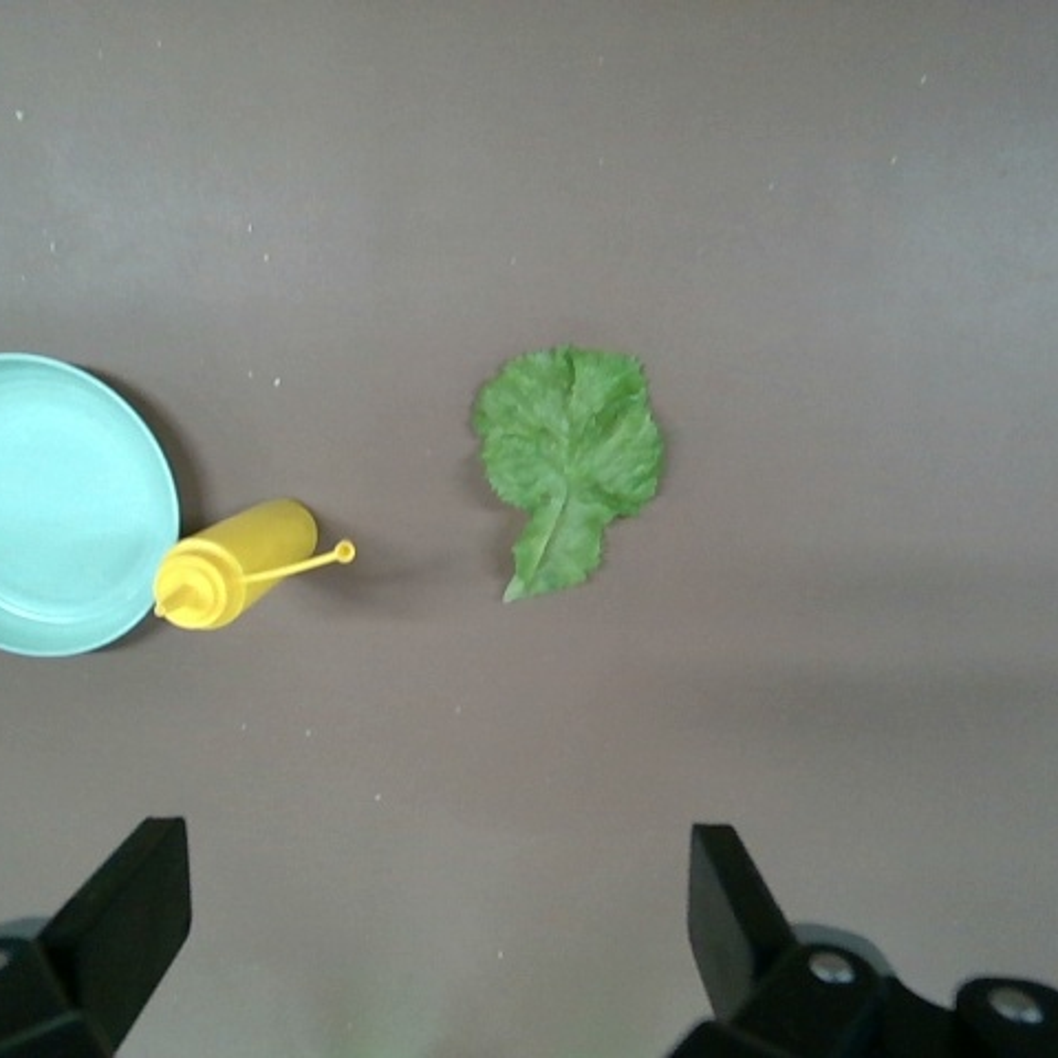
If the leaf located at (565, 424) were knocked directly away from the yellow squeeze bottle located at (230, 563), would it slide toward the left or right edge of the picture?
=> right
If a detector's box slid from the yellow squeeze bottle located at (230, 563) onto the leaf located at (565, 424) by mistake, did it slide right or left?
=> right
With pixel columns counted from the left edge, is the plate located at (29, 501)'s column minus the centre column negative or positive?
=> negative
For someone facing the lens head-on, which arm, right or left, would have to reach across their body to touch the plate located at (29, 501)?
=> left
